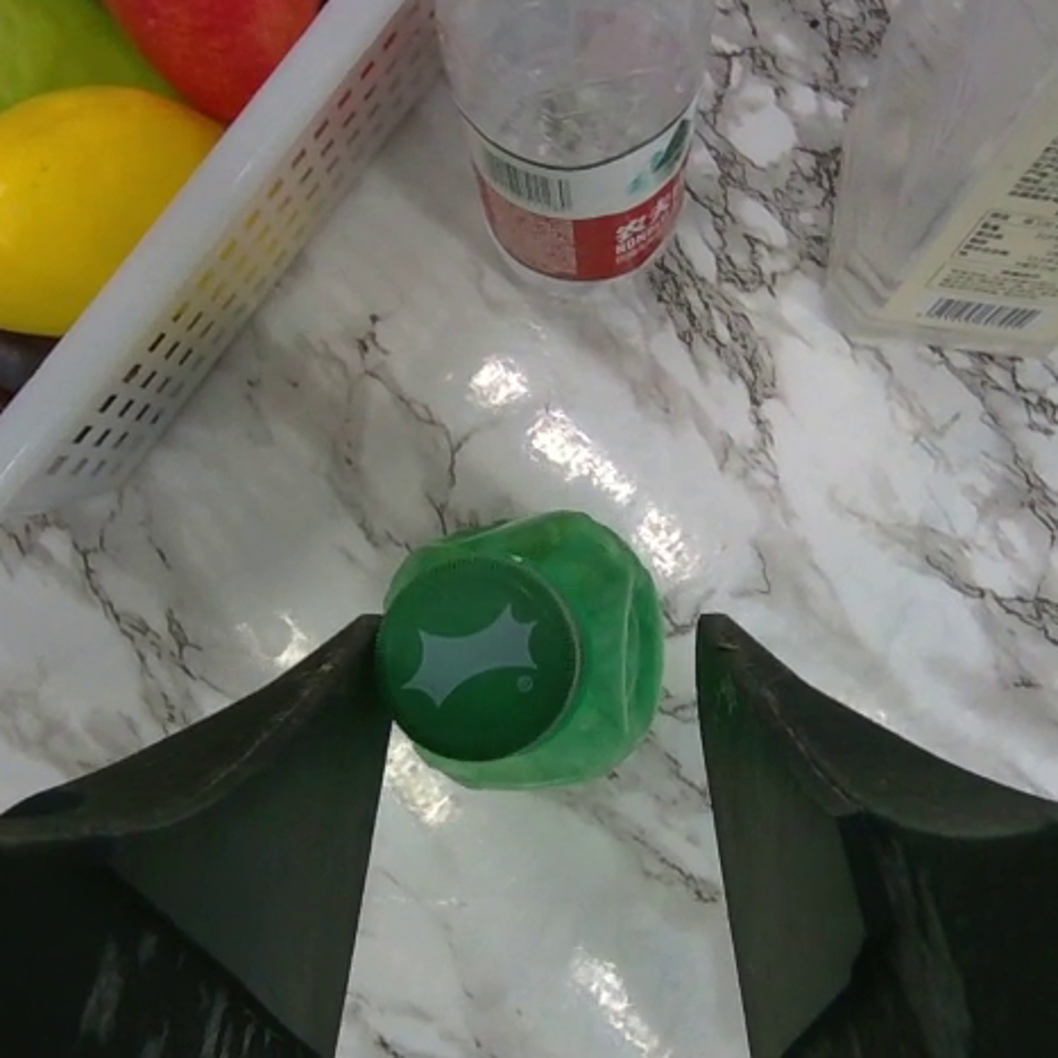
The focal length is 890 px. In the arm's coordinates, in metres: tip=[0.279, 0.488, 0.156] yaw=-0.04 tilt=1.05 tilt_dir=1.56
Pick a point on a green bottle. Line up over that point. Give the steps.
Green bottle: pixel (519, 640)
Going straight down, the gripper lands at: (542, 636)
Gap right in the image ≈ 0.000 m
Gap up in the image ≈ -0.001 m
Image right, in the arm's axes = (cos(yaw), sin(yaw)) = (cos(-0.04), sin(-0.04)) = (0.999, -0.040)
Image up, in the arm's axes = (-sin(yaw), cos(yaw)) = (0.040, 0.999)
Move = gap right · image right + gap up · image up = 0.000 · (0.999, -0.040) + (-0.001) · (0.040, 0.999) = (0.000, -0.001) m
Goal = tip + move = (0.279, 0.488) + (0.000, -0.001) = (0.279, 0.487) m
Distance to move = √(0.000² + (-0.001)²) = 0.001 m
Lined up before moving (within 0.02 m)? 0.001 < 0.02, so yes
